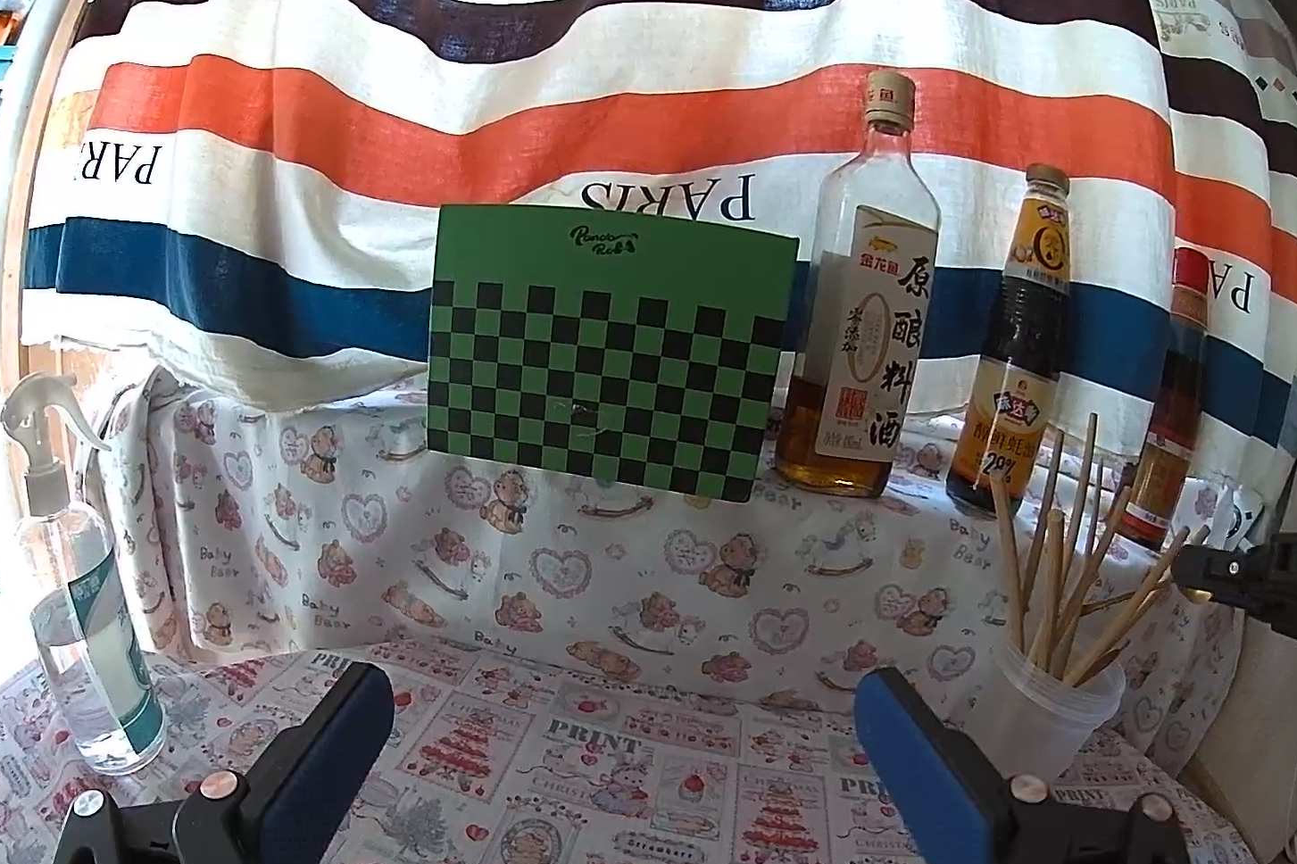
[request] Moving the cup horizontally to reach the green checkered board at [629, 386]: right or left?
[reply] Left.
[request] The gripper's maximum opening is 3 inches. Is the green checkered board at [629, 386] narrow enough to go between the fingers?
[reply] No.
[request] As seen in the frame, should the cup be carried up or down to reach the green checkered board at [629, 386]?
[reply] Up.
